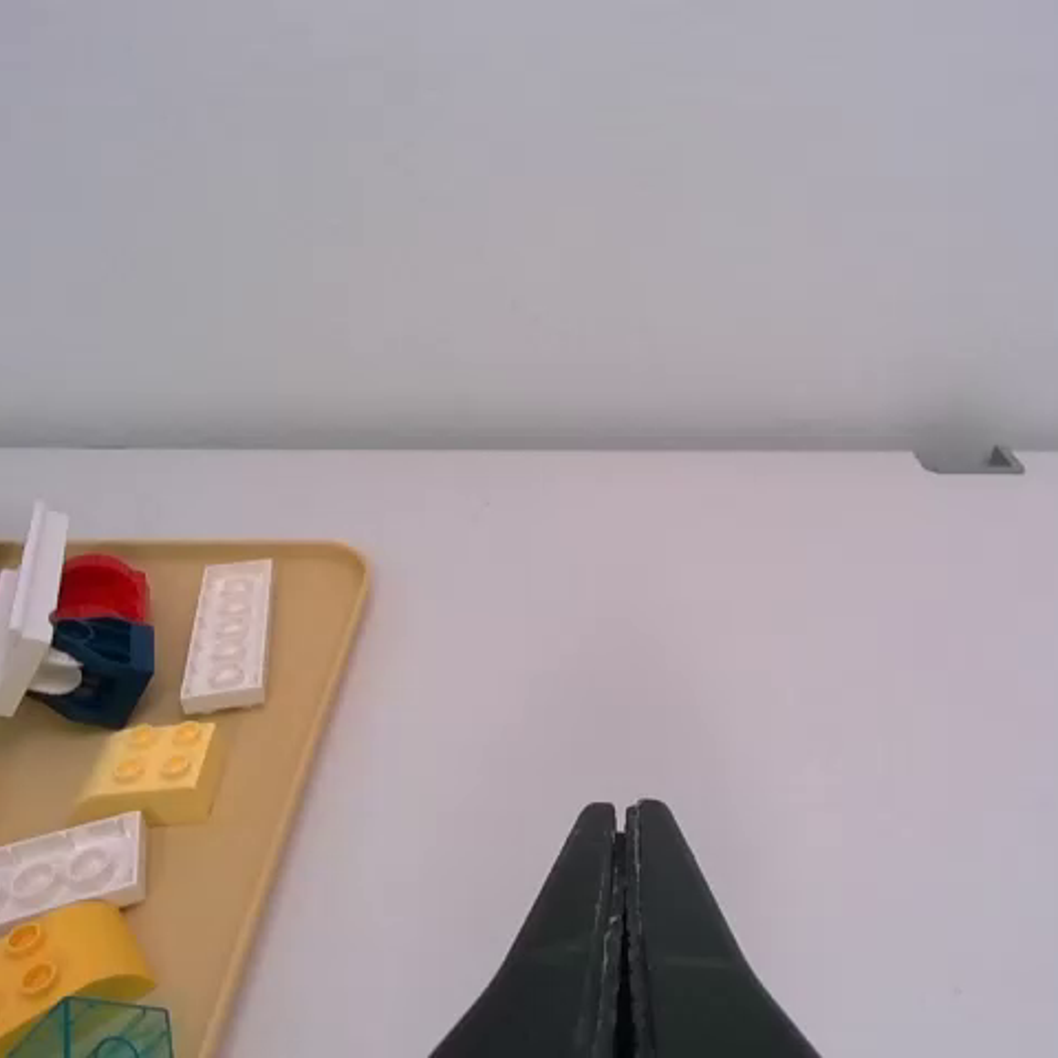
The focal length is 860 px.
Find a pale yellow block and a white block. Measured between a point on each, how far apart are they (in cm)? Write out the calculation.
Pale yellow block: at (162, 772), depth: about 30.5 cm
White block: at (225, 671), depth: about 37.0 cm
Gap in the image plane: about 2.7 cm
Depth gap = 37.0 - 30.5 = 6.5 cm
Distance = sqrt(gap in the image plane^2 + depth gap^2) = sqrt(2.7^2 + 6.5^2) = 7.0 cm
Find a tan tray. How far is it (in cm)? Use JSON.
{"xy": [210, 869], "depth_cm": 29.7}
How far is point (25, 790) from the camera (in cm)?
32.5
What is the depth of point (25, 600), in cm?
32.9
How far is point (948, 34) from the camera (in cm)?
46.8
